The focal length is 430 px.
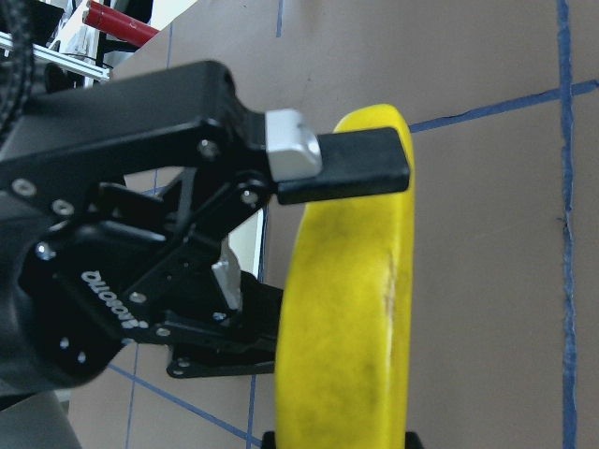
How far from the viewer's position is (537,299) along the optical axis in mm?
362

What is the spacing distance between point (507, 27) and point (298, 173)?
1.217ft

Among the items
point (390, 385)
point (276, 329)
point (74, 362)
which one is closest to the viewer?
point (390, 385)

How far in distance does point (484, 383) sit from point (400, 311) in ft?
0.958

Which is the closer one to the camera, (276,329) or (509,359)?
(276,329)

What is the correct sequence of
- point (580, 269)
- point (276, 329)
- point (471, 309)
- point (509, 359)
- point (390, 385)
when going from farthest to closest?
point (471, 309) > point (509, 359) > point (580, 269) > point (276, 329) > point (390, 385)

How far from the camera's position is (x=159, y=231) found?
163mm

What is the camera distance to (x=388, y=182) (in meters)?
0.150

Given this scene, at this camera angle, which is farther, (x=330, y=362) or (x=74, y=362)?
(x=74, y=362)

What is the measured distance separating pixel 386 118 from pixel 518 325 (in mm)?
270

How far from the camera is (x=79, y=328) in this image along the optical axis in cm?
18.2

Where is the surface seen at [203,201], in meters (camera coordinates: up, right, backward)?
(0.008, -0.034, -0.152)

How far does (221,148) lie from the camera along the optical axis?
0.432 ft

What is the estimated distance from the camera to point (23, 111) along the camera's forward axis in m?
0.143

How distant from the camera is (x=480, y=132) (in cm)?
41.8

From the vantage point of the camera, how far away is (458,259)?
1.370ft

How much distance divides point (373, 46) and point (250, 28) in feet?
0.995

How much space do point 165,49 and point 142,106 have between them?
3.244 feet

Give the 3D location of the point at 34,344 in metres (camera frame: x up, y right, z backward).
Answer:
(-0.046, -0.100, -0.162)

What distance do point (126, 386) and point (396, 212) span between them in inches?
36.23

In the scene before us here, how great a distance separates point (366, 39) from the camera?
544 millimetres

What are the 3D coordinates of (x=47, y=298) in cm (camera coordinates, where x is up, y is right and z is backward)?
(-3.0, -9.9, -16.9)
